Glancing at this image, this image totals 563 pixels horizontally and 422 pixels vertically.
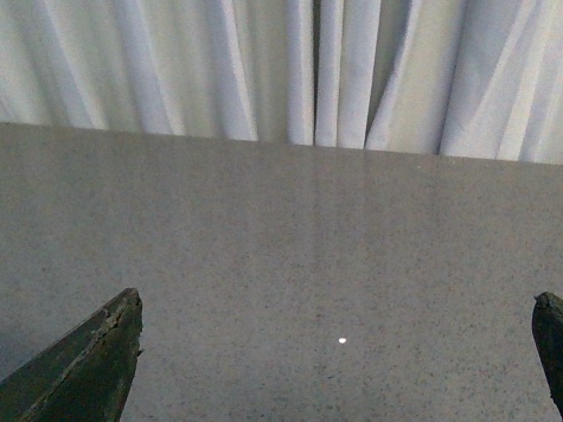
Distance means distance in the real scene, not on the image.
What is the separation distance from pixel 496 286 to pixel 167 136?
0.529m

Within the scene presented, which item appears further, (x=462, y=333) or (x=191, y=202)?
(x=191, y=202)

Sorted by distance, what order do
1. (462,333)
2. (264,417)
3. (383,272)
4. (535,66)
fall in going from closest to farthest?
(264,417) < (462,333) < (383,272) < (535,66)

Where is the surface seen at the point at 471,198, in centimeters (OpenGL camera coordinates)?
(23.0, 1.5, -56.2)

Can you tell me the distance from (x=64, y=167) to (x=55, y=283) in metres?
0.257

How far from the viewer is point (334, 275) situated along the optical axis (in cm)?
45.9

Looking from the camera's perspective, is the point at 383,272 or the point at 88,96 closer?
the point at 383,272

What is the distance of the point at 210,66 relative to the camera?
26.81 inches

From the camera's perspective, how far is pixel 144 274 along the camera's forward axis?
474mm

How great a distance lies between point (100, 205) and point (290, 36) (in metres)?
0.320

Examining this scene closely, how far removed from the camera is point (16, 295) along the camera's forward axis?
458 mm

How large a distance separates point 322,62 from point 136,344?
56.2cm

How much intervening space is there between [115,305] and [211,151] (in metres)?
0.623

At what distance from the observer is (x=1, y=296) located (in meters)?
0.457

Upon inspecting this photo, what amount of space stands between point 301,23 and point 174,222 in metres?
0.289

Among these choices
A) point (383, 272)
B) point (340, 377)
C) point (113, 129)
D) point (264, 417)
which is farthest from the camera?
point (113, 129)

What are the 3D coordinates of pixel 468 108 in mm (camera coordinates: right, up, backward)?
(237, 130, -585)

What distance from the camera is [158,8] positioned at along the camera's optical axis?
65.0cm

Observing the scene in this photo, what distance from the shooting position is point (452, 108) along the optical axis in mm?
605

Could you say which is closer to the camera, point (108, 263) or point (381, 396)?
point (381, 396)

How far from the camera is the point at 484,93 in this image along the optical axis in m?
0.562

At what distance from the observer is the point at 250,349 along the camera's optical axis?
390 mm

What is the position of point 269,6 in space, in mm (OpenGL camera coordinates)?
(-15, 267, -607)
